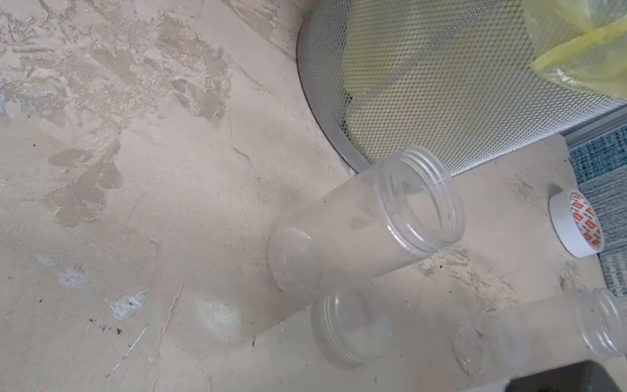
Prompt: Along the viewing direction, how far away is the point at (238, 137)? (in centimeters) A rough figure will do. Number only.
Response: 37

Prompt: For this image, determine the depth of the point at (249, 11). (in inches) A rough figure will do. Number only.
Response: 17

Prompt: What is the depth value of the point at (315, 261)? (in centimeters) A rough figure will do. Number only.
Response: 33

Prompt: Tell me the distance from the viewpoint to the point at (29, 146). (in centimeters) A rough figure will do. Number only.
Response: 25

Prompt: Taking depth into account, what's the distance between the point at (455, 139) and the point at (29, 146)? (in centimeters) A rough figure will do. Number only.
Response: 36

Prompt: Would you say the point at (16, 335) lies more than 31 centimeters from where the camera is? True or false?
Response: false

